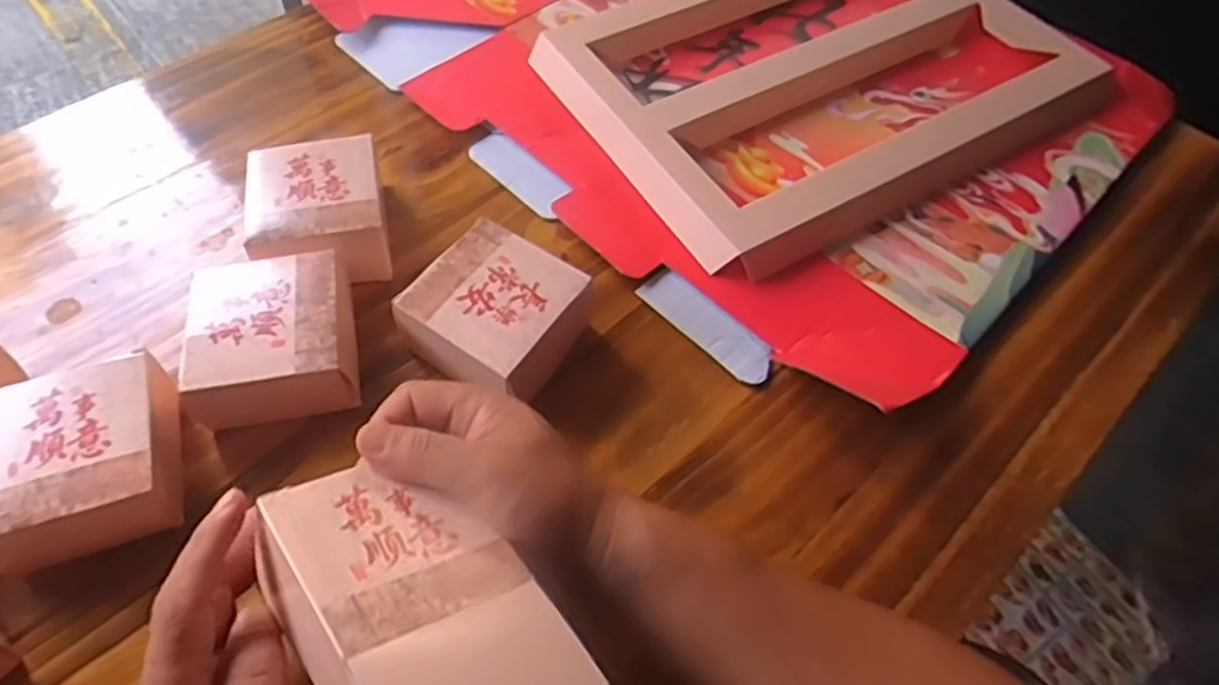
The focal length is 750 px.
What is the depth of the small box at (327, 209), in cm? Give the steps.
Edges: (244, 211), (385, 212)
Real size ≈ 9.5 cm
Apparent size = √((385 − 244)² + (212 − 211)²) = 141 px
Depth = focal length × real size / apparent size = 750 × 9.5 / 141 = 50.5 cm
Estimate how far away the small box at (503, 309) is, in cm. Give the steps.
Edges: (429, 265), (564, 357)
Real size ≈ 10.0 cm
Apparent size = √((564 − 429)² + (357 − 265)²) = 163 px
Depth = focal length × real size / apparent size = 750 × 10.0 / 163 = 46.0 cm
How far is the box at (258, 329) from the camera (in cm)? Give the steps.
Edges: (182, 340), (356, 340)
Real size ≈ 10.4 cm
Apparent size = 356 − 182 = 174 px
Depth = focal length × real size / apparent size = 750 × 10.4 / 174 = 44.8 cm
